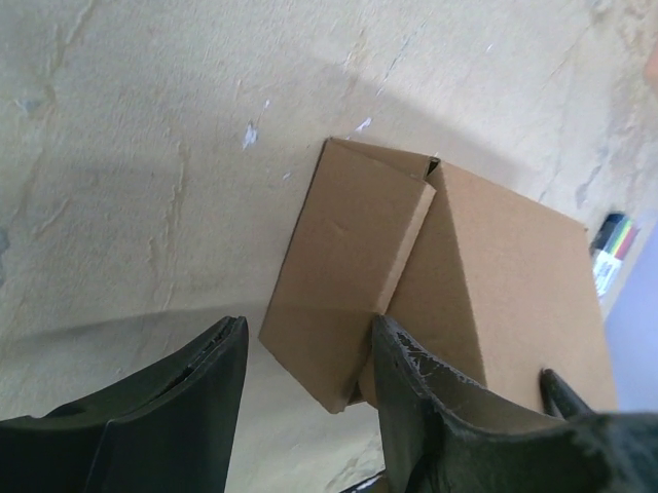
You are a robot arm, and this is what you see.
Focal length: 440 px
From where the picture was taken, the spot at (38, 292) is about 12.6 cm away.
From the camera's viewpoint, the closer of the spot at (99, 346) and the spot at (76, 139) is the spot at (76, 139).
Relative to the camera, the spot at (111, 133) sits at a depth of 12.3 cm.
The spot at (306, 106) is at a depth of 16.1 cm.
